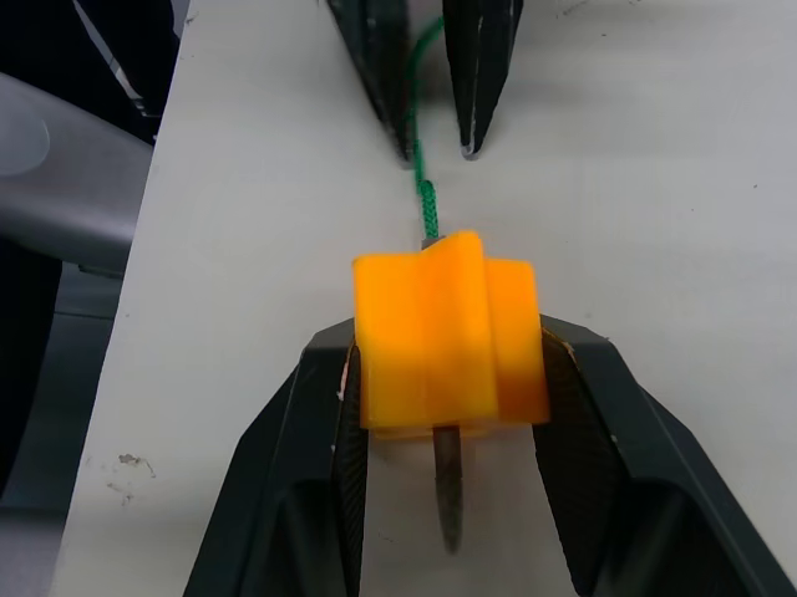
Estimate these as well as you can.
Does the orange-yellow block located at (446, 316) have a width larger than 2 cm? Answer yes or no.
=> Yes
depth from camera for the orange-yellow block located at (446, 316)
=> 3.1 in
